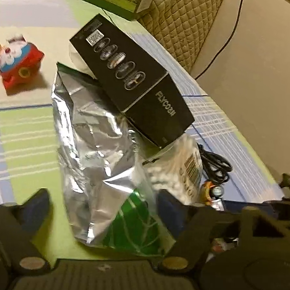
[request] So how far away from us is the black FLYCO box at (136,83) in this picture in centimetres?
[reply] 16.5 cm
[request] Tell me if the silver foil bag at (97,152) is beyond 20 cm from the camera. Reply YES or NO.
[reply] NO
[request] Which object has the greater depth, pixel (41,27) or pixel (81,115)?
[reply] pixel (41,27)
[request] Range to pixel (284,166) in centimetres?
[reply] 75.2 cm
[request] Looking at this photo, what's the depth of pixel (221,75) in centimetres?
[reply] 88.3 cm
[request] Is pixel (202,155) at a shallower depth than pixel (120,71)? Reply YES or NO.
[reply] NO
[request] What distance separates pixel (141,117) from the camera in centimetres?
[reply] 17.0 cm
